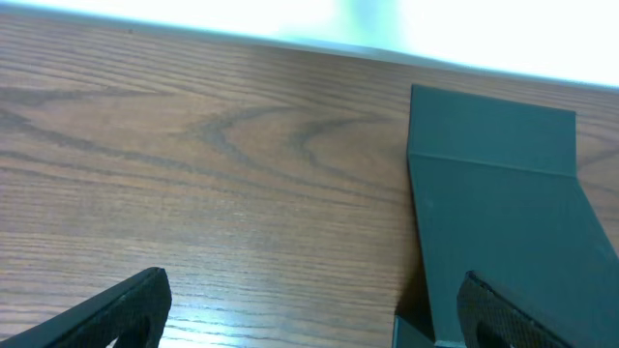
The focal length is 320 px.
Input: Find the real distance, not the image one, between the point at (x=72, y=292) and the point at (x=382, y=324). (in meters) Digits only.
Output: 0.290
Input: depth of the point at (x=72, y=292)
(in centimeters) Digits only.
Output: 28.0
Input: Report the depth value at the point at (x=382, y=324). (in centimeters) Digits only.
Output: 30.8
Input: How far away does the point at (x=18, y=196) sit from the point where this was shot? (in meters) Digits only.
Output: 0.285
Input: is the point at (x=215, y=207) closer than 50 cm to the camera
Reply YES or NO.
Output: YES
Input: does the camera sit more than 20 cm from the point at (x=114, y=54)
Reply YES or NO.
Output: YES
